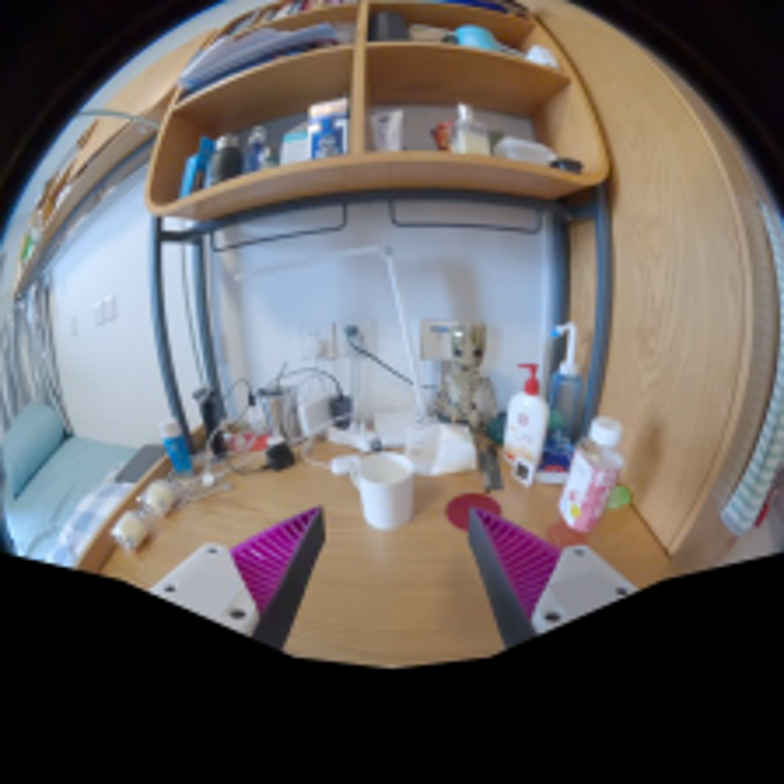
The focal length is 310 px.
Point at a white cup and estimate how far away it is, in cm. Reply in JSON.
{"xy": [383, 488], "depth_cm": 37.5}
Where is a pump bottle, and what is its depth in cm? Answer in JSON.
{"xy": [530, 425], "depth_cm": 48.1}
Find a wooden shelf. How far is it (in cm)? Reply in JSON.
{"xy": [369, 183], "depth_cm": 42.4}
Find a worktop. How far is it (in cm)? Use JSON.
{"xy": [351, 596], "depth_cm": 30.0}
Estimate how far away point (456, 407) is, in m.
0.592
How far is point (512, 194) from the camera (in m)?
0.450
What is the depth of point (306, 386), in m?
0.714
